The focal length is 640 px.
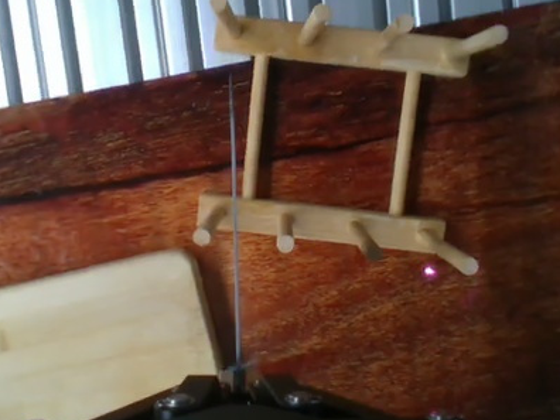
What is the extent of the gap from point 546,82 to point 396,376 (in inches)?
8.34

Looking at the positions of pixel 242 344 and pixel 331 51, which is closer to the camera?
pixel 331 51

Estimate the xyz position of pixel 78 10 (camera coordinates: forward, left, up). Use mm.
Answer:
(406, 129, 128)

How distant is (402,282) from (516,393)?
0.11m

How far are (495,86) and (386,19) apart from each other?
0.266ft

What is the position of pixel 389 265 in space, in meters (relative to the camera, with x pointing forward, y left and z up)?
(0.422, -0.072, -0.036)

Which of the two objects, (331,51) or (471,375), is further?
(471,375)

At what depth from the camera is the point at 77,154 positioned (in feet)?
1.35

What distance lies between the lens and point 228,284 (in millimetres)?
422

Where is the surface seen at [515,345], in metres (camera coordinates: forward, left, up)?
(0.427, -0.154, -0.089)

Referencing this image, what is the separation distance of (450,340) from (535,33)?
0.664ft

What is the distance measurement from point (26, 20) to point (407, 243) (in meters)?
0.28

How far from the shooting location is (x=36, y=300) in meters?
0.40

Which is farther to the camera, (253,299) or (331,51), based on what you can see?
(253,299)

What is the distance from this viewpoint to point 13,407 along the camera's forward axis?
0.41 metres

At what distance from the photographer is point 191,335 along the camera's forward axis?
40.7 cm

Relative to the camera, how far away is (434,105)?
41.2 centimetres

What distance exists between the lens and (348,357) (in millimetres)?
428

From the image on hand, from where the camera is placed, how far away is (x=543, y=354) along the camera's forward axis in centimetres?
42.8

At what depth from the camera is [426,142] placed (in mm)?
414

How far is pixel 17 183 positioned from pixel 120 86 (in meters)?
0.09
